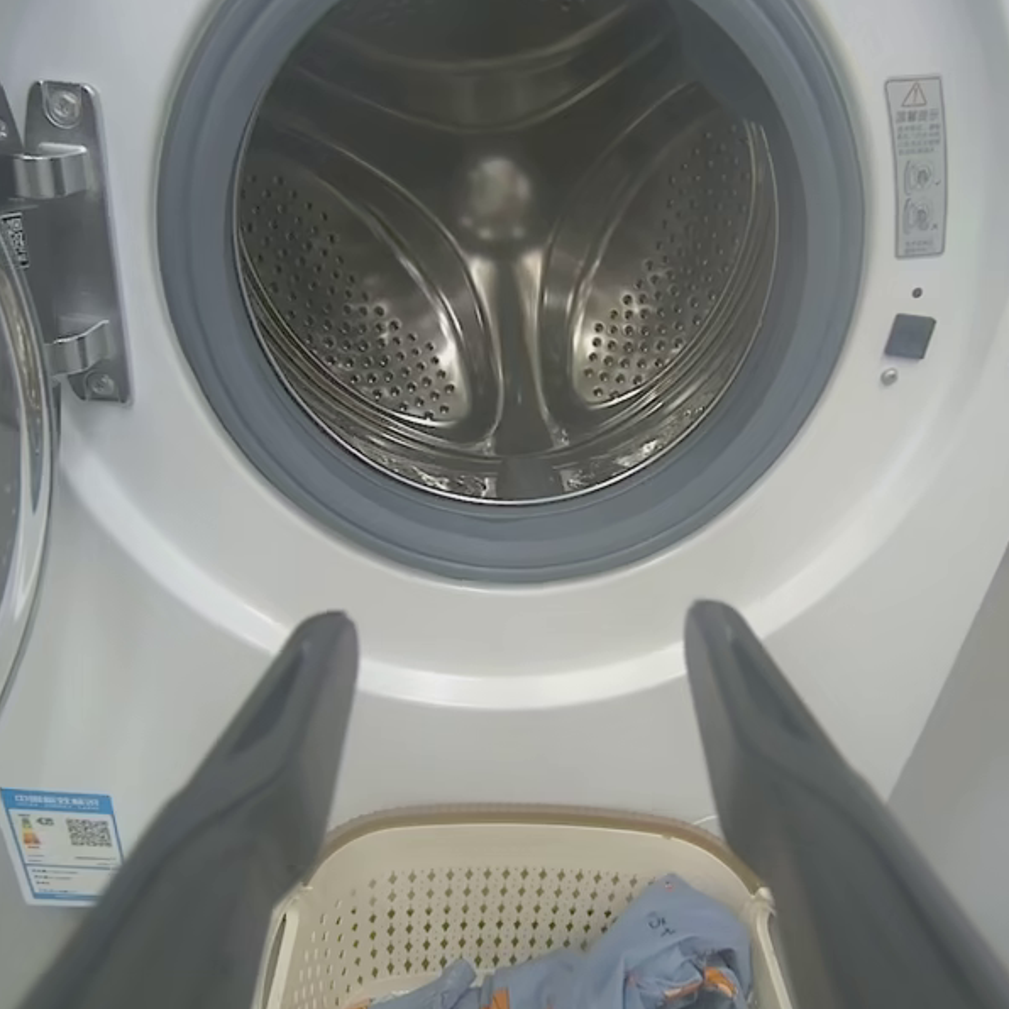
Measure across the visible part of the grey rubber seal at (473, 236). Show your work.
Real size ≈ 32.6 cm
Endpoints: (158, 236), (862, 236)
Apparent size = 862 - 158 = 704 px
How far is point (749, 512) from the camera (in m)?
0.47
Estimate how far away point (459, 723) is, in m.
0.49
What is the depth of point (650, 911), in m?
0.48
